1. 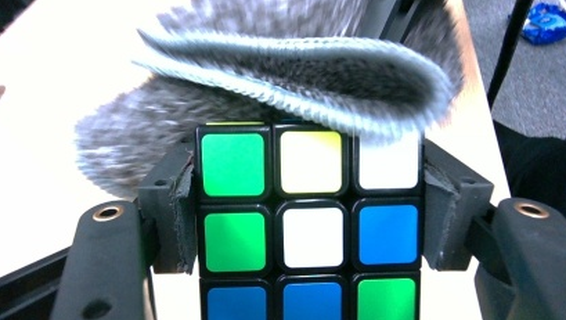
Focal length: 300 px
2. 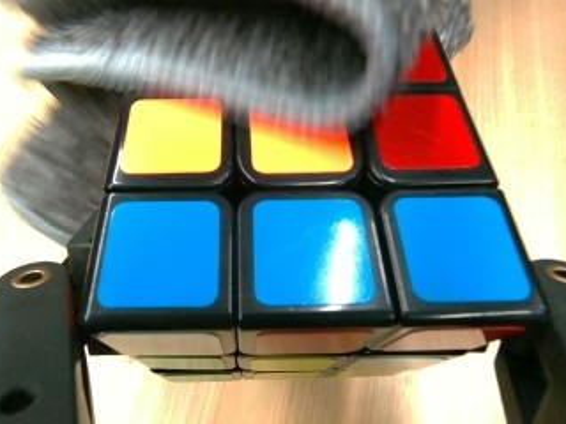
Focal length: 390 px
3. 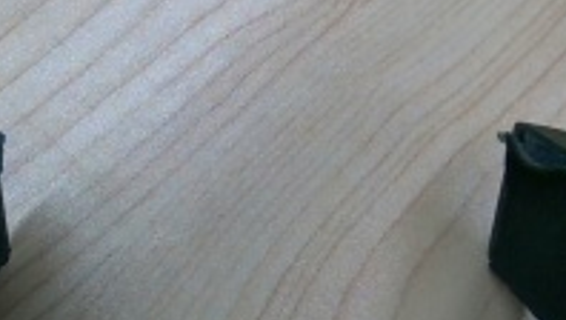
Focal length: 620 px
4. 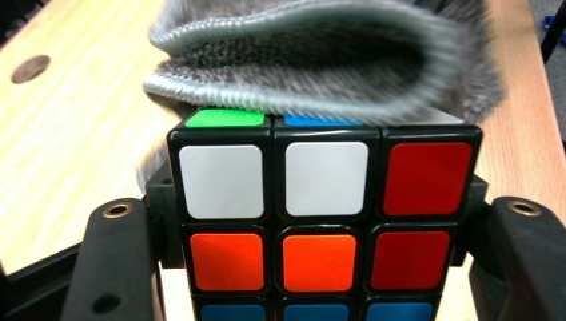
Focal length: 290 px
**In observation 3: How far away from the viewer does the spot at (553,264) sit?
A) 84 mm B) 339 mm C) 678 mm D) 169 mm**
A

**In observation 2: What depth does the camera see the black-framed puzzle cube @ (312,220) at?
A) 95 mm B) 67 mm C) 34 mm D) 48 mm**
B

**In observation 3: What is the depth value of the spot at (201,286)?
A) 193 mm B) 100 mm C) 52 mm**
B

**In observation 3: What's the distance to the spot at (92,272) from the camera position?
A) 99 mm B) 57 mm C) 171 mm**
A

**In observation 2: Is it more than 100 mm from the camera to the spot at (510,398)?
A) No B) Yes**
A

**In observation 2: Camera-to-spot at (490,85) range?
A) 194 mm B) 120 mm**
A

